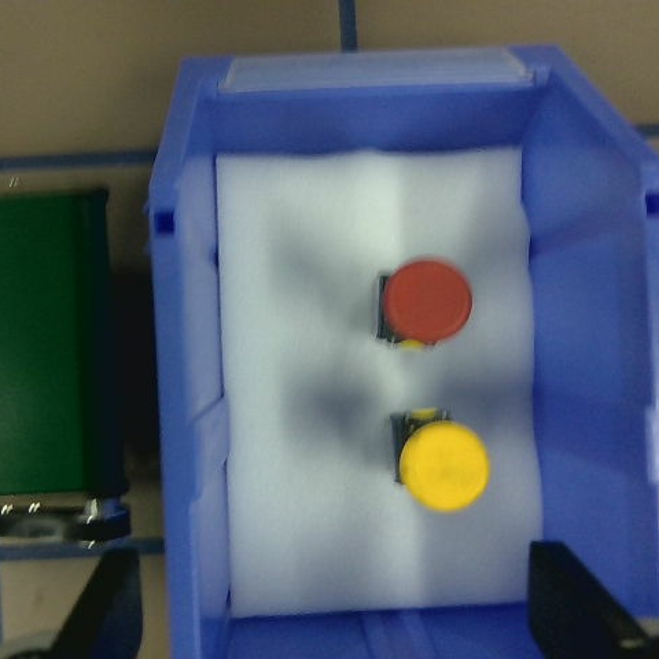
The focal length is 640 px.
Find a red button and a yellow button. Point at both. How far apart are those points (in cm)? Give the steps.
Red button: pixel (427, 295), depth: about 27.3 cm
Yellow button: pixel (442, 460), depth: about 27.4 cm
Gap in the image plane: about 7.1 cm
Depth gap = 27.4 - 27.3 = 0.1 cm
Total distance = sqrt(gap in the image plane^2 + depth gap^2) = sqrt(7.1^2 + 0.1^2) = 7.1 cm
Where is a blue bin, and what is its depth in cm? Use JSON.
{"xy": [596, 186], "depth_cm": 28.2}
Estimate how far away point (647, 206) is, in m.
0.25
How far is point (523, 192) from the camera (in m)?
0.36
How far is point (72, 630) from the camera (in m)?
0.11
